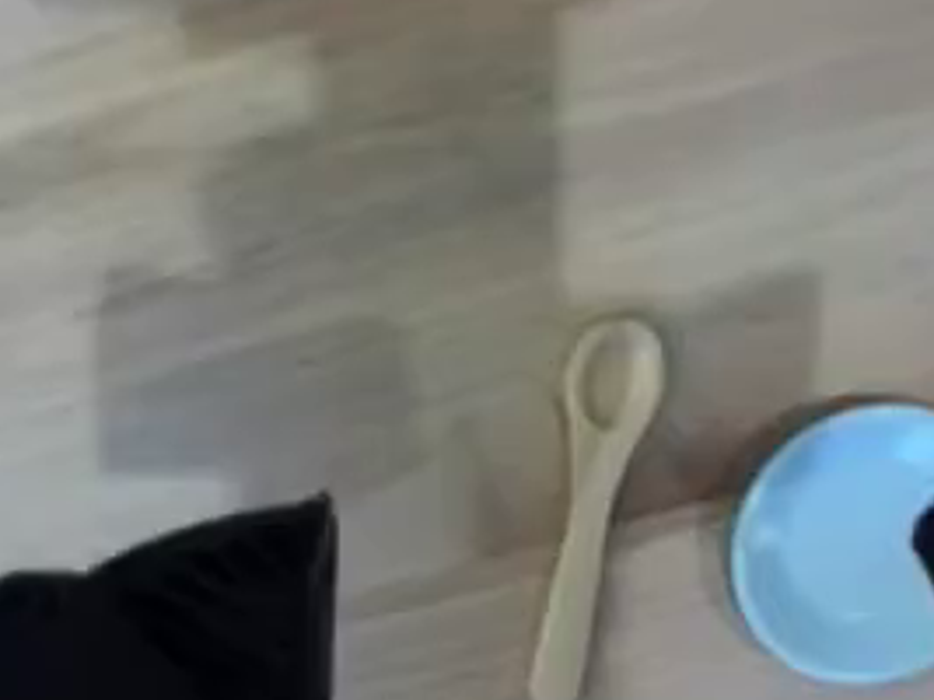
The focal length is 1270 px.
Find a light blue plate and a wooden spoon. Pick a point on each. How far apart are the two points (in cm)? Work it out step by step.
Light blue plate: at (862, 544), depth ≈ 35.0 cm
Wooden spoon: at (589, 512), depth ≈ 34.0 cm
Offset across the image ≈ 7.7 cm
Depth offset = 35.0 - 34.0 = 1.0 cm
Straight-line distance = sqrt(offset across the image^2 + depth offset^2) = sqrt(7.7^2 + 1.0^2) = 7.8 cm
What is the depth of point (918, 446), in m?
0.341
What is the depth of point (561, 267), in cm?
33.1
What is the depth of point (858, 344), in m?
0.341
